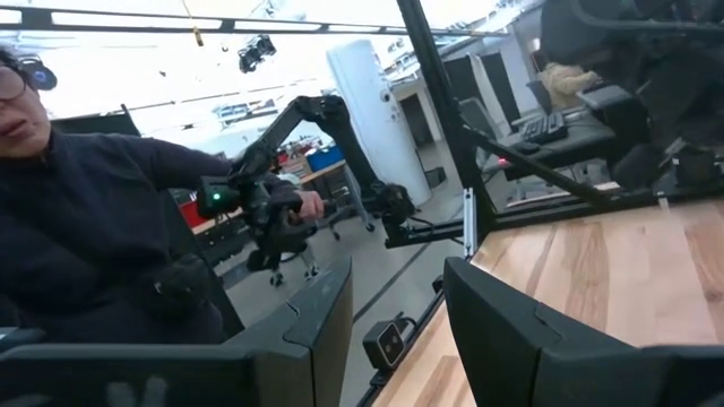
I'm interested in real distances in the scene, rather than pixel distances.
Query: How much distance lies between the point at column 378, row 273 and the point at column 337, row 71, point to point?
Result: It comes to 2.28 metres.
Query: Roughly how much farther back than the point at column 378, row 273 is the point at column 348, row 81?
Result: It's 0.89 metres farther away.
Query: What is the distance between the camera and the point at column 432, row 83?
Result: The point at column 432, row 83 sits about 0.74 metres away.
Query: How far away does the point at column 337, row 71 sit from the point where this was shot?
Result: Somewhere near 4.08 metres.
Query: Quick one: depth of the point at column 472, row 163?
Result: The camera is 0.77 metres from the point at column 472, row 163.
